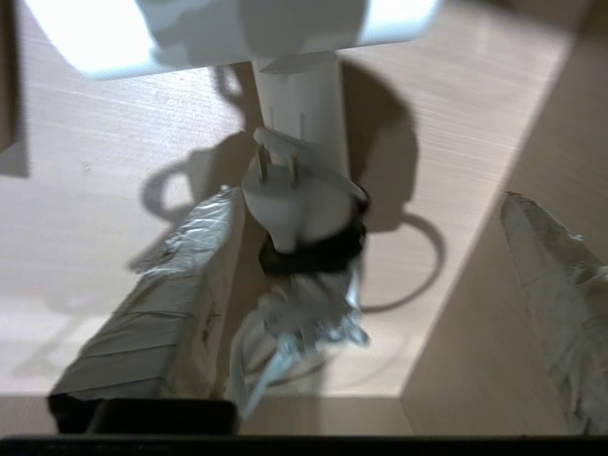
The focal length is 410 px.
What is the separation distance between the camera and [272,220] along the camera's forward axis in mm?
179

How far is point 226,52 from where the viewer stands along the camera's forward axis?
145 millimetres

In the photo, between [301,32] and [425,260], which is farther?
[425,260]

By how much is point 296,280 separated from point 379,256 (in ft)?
0.25

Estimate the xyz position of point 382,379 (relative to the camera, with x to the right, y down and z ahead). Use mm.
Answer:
(62, 119, 318)

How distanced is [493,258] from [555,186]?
59 mm

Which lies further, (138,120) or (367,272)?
(367,272)

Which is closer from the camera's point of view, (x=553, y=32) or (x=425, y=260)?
(x=553, y=32)

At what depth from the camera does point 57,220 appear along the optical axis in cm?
22.0

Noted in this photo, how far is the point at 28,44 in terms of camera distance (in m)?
0.17

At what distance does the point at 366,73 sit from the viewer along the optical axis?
0.645 ft

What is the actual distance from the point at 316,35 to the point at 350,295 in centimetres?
12.4

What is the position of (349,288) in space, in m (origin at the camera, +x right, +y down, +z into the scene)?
(0.024, 0.031, 0.209)

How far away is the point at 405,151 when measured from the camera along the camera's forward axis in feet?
0.72

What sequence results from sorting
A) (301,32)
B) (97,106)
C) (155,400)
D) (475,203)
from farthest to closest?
(475,203)
(97,106)
(301,32)
(155,400)

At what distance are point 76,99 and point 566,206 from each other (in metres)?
0.23

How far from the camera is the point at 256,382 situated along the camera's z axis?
0.23 m

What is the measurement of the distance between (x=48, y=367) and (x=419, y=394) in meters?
0.25

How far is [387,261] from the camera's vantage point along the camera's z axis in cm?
26.1

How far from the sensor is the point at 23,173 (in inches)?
8.04

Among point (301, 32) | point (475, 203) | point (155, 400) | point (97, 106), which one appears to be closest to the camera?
point (155, 400)

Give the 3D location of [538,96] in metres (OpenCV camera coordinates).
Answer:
(0.127, -0.071, 0.211)

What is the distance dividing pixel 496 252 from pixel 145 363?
0.730 feet
